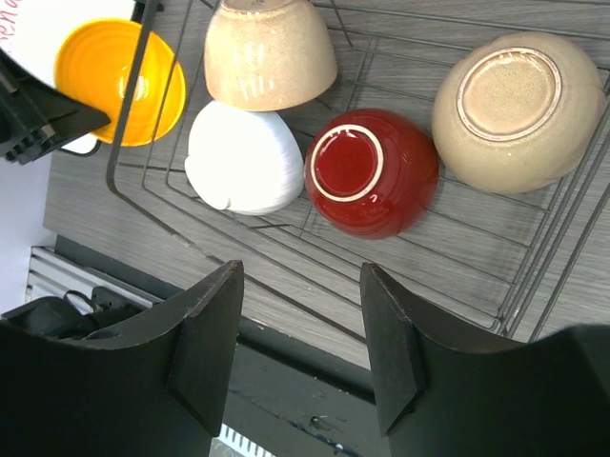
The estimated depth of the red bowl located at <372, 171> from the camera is 27cm.
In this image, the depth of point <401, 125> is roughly 28cm.
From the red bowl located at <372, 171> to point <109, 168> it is 28cm.
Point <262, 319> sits 42cm from the camera.
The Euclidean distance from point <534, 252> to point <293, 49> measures 25cm.
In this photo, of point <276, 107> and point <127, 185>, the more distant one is point <127, 185>.
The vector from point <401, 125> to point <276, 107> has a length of 10cm.
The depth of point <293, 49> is 28cm.
